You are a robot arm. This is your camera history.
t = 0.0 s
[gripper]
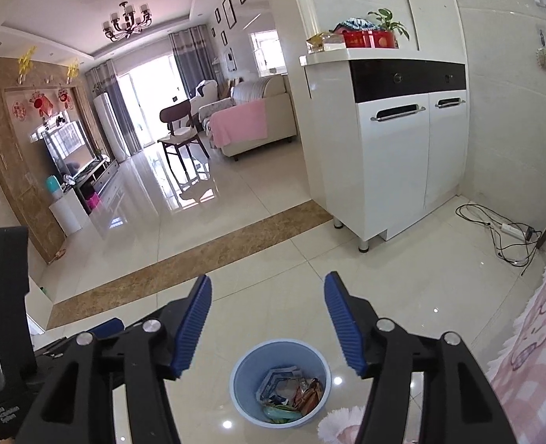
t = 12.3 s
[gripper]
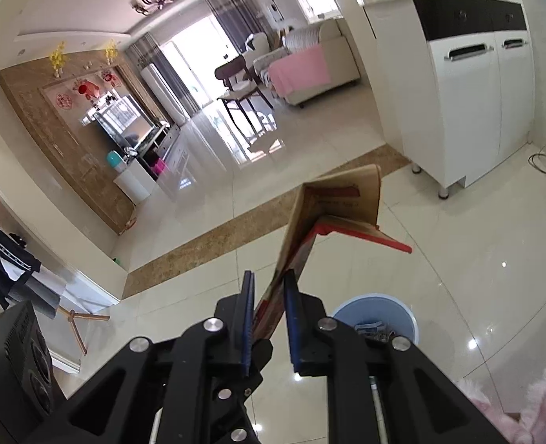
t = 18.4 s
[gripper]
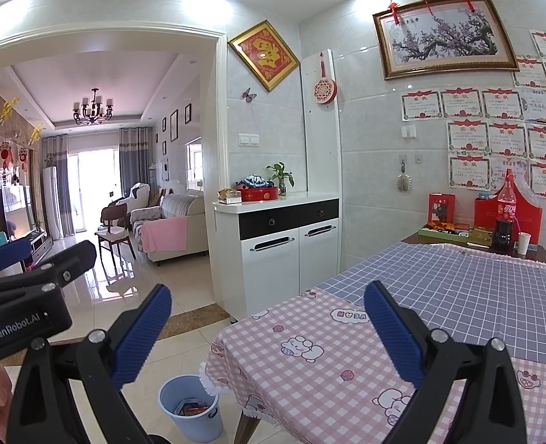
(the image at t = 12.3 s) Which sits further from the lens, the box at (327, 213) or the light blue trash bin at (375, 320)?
light blue trash bin
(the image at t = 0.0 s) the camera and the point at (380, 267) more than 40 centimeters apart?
yep
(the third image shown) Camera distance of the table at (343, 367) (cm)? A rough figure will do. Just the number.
35
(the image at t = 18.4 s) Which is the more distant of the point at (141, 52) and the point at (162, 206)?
point at (162, 206)
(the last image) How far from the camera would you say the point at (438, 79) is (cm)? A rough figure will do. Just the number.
104
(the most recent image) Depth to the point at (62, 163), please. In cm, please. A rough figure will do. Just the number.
397
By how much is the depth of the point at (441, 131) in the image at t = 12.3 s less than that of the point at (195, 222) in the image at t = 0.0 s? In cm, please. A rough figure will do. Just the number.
98
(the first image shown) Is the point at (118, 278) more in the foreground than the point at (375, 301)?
nope
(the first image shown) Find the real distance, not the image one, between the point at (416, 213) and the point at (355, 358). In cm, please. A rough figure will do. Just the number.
129
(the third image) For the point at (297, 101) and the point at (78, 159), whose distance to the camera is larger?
point at (78, 159)
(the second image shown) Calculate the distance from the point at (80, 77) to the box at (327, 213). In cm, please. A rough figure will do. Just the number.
408
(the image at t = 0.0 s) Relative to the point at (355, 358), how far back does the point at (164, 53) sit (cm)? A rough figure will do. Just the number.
404
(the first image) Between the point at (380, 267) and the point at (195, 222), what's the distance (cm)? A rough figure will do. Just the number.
124
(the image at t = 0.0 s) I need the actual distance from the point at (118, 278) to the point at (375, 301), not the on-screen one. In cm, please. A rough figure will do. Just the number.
149
